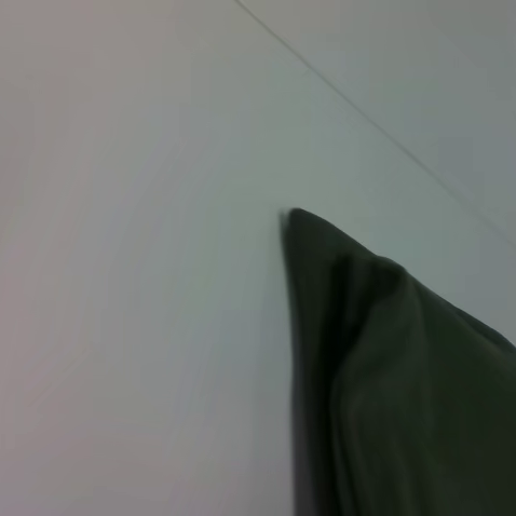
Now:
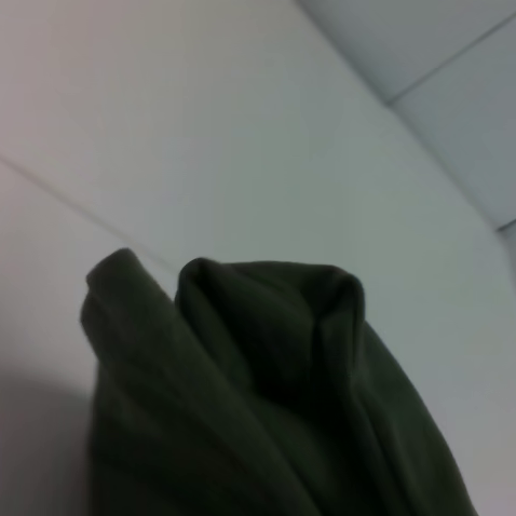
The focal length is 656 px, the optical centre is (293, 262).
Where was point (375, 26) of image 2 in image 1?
out of view
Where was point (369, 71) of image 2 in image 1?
out of view
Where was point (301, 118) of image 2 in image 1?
[476, 15]
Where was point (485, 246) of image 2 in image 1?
out of view
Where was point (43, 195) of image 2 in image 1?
[245, 15]
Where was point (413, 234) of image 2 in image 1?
out of view
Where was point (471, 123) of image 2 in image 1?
out of view
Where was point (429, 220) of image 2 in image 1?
out of view
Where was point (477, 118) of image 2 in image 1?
out of view
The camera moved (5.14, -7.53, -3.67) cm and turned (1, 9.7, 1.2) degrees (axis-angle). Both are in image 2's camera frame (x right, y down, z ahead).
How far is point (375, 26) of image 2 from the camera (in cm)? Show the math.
In image 1: out of view, so can't triangulate
Depth by eye: about 92.1 cm
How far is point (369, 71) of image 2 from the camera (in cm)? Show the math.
In image 1: out of view, so can't triangulate
Depth by eye: about 97.3 cm
